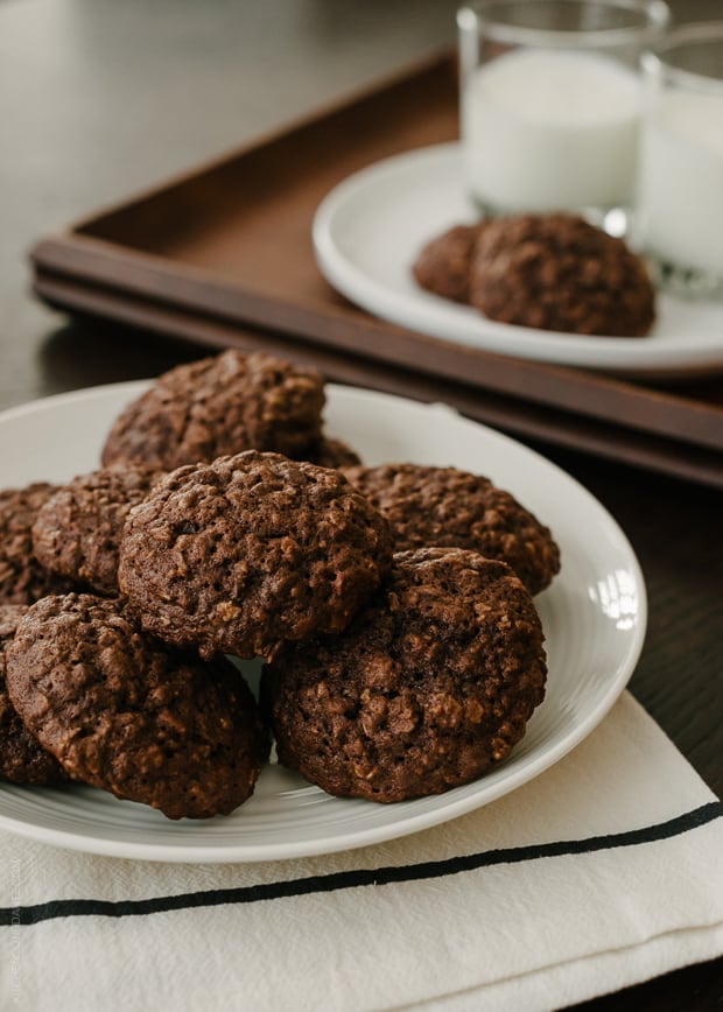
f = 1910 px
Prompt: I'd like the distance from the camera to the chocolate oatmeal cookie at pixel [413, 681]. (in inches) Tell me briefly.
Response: The depth of the chocolate oatmeal cookie at pixel [413, 681] is 19.0 inches.

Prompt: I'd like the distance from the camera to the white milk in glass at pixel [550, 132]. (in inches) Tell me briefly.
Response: The depth of the white milk in glass at pixel [550, 132] is 29.9 inches.

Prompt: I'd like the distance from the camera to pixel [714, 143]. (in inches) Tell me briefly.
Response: The depth of pixel [714, 143] is 27.9 inches.

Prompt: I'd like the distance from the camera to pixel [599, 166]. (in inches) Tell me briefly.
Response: The depth of pixel [599, 166] is 30.2 inches.

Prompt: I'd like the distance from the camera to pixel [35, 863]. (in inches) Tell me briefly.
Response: The depth of pixel [35, 863] is 19.3 inches.

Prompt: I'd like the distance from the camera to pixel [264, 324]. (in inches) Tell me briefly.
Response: The depth of pixel [264, 324] is 27.4 inches.

